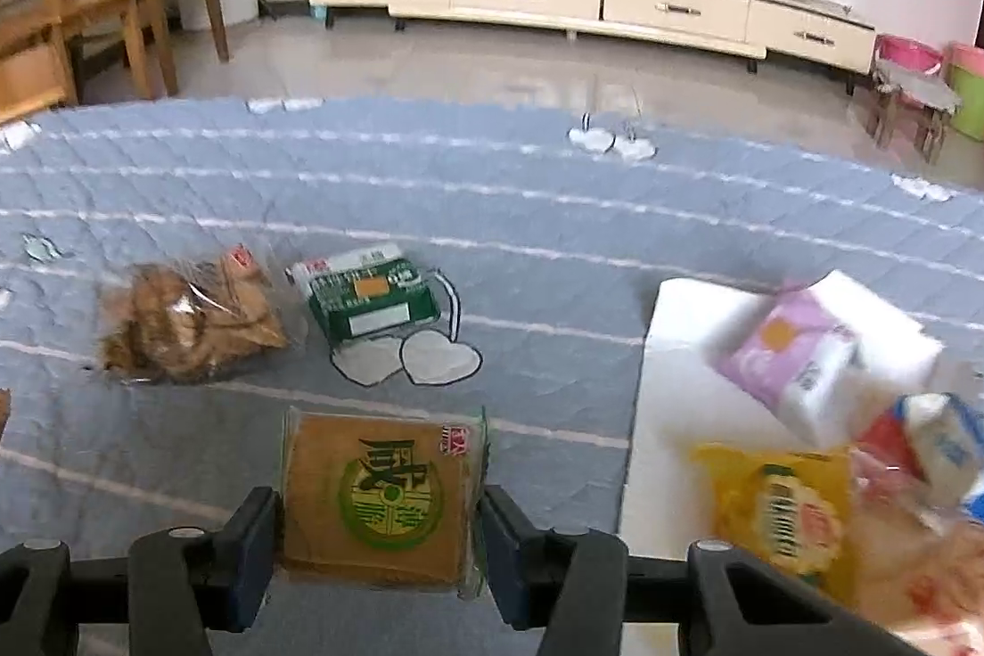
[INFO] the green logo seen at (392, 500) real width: 19 millimetres
